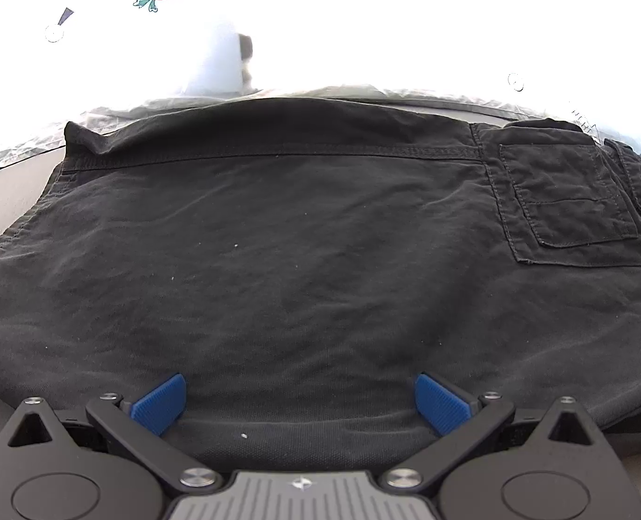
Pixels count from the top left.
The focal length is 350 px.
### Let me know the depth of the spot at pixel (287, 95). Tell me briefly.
Around 14 inches.

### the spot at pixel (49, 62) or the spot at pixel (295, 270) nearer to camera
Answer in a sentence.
The spot at pixel (295, 270) is closer to the camera.

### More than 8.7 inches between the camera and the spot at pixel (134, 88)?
Yes.

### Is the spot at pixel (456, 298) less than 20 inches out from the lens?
Yes.

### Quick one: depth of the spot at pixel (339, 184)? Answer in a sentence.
It's roughly 9 inches from the lens.

